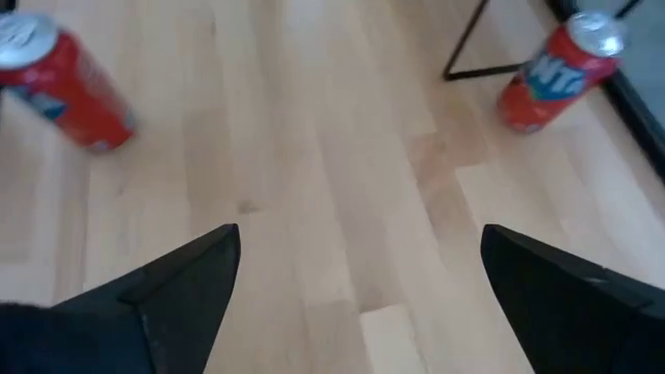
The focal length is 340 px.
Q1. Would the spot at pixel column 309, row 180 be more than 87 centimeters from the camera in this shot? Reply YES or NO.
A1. NO.

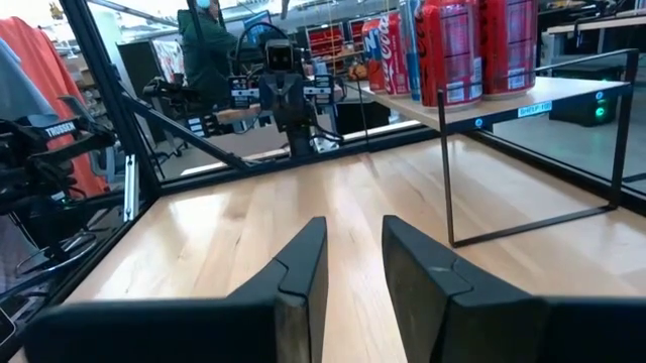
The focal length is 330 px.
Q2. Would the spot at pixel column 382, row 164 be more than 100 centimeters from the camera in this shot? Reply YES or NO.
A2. NO.

